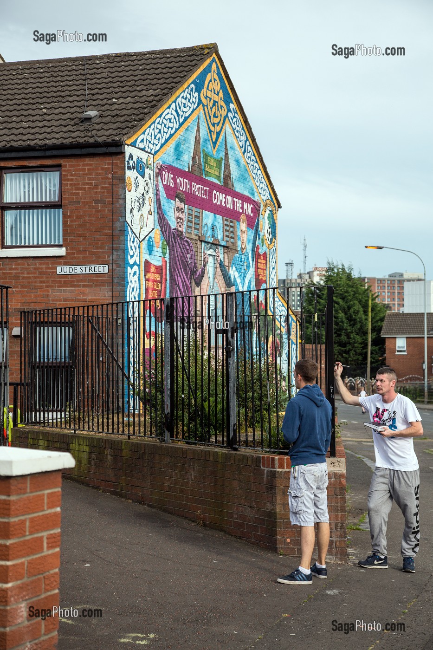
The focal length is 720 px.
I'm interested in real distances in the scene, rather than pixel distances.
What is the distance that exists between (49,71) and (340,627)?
1461 cm

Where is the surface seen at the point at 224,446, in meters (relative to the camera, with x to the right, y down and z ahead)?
(0.09, 1.33, 7.84)

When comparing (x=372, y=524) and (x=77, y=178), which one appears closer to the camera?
(x=372, y=524)

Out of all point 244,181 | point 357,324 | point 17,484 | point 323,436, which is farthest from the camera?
point 357,324

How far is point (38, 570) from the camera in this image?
3.44 m

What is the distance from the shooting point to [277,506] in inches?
271

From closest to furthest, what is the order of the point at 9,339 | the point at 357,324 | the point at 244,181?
the point at 9,339 < the point at 244,181 < the point at 357,324

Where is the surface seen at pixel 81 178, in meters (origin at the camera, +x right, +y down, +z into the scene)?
(-2.55, -2.77, 13.59)

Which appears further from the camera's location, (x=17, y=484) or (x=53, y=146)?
(x=53, y=146)

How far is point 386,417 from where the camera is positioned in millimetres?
6785

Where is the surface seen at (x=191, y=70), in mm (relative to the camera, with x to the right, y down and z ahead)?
(-549, -5575, 15750)

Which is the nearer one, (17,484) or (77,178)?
(17,484)

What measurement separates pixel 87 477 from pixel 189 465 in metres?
1.97

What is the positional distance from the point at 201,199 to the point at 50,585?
13.4 m

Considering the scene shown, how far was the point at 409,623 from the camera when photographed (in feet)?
16.9

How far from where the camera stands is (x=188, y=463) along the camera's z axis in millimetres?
7969

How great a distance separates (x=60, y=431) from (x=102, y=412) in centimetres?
94

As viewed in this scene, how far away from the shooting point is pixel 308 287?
24.1ft

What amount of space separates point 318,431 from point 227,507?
1872 mm

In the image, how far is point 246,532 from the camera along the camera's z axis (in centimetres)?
724

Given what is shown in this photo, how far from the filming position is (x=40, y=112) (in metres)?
14.8

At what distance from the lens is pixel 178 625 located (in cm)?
489

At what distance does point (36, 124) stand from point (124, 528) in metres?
9.58
